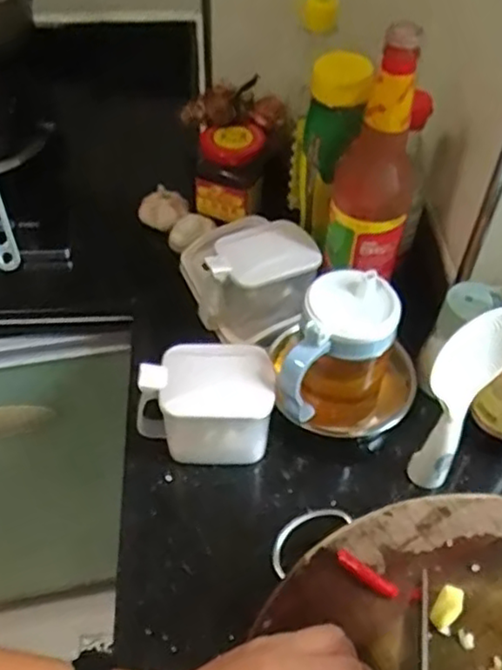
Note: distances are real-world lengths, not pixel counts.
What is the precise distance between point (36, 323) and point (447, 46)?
20.06 inches

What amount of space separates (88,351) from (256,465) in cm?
27.3

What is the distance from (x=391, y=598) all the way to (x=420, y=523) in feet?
0.208

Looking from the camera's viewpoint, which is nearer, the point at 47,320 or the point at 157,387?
the point at 157,387

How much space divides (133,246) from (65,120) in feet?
0.816

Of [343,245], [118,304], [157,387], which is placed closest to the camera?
[157,387]

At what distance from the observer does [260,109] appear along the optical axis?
2.473ft

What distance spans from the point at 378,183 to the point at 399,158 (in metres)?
0.027

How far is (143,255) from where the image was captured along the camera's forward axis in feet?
2.549

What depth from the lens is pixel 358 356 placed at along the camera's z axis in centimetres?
54.4

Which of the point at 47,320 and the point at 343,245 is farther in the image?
the point at 47,320

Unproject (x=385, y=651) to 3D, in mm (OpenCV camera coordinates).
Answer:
(88, 207, 435)

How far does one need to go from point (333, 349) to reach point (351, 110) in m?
0.228

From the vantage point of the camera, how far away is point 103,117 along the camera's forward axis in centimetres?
92.9

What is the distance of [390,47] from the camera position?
0.501m

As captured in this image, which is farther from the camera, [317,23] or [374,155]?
[317,23]

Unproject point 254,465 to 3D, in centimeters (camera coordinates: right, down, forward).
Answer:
(0.3, 11.5, 58.9)

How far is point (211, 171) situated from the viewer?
0.747 metres

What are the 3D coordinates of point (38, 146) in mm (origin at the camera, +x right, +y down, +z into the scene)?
(-271, -240, 855)

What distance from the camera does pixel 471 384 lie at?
49.7 cm

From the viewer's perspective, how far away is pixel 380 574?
18.66 inches

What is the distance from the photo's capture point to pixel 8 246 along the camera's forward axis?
29.52 inches

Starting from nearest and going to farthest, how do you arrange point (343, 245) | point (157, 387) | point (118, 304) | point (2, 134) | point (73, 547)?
point (157, 387)
point (343, 245)
point (118, 304)
point (2, 134)
point (73, 547)
